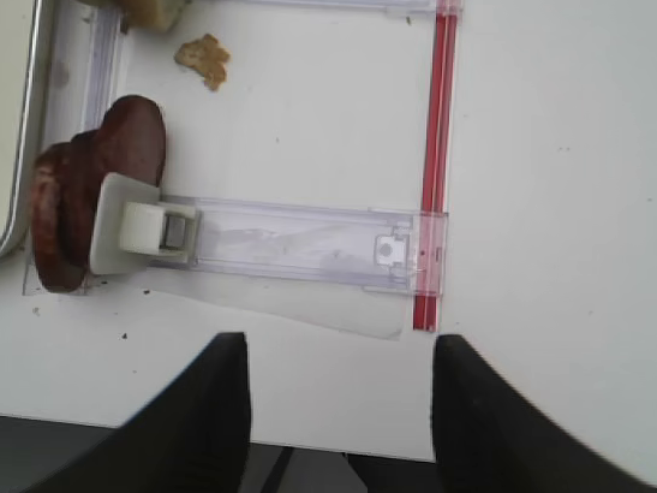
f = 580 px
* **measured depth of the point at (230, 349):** 0.110 meters
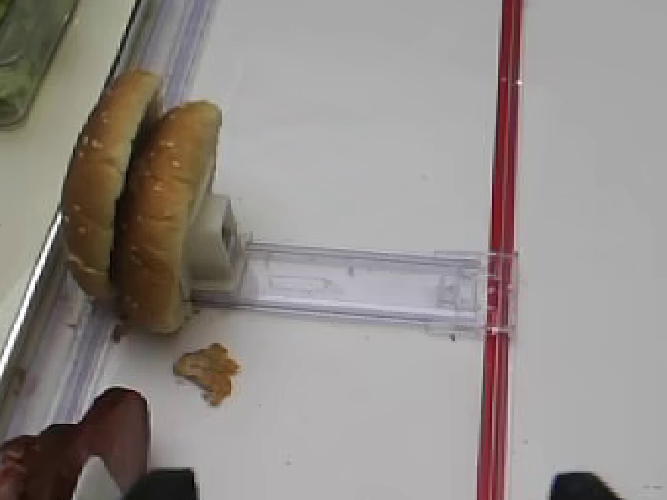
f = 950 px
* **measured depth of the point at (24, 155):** 0.454 meters
